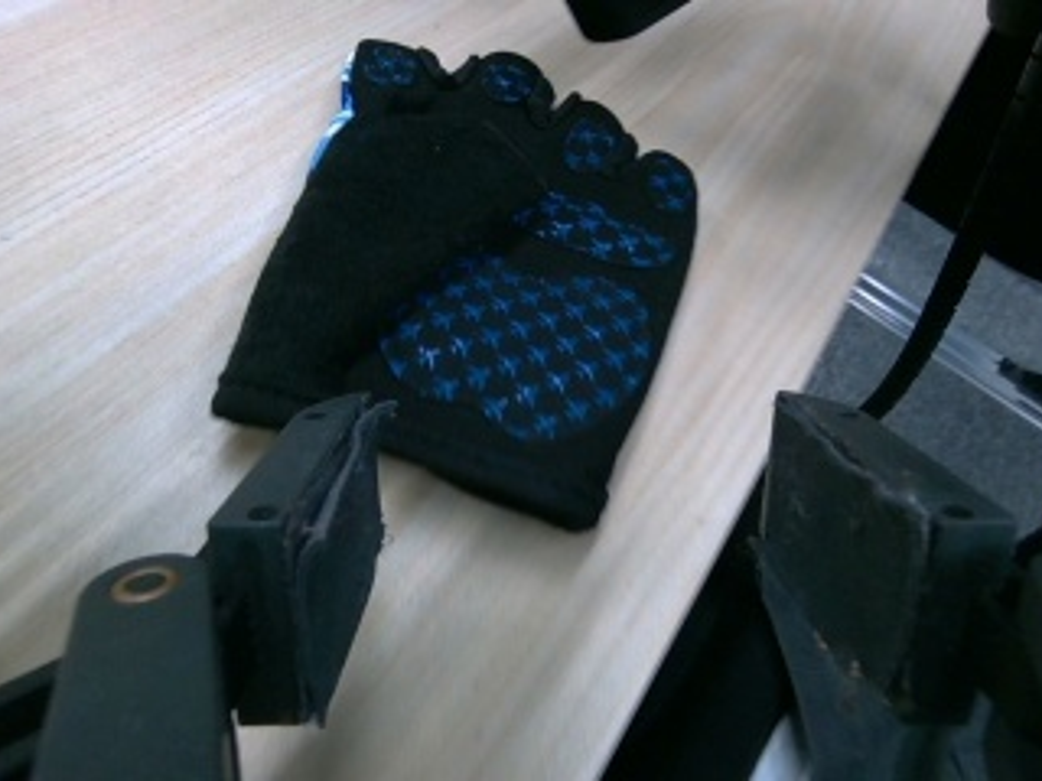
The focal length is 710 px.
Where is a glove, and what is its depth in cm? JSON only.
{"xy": [535, 222], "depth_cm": 15.3}
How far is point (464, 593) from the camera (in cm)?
12.0
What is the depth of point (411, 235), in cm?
13.6
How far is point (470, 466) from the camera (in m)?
0.121
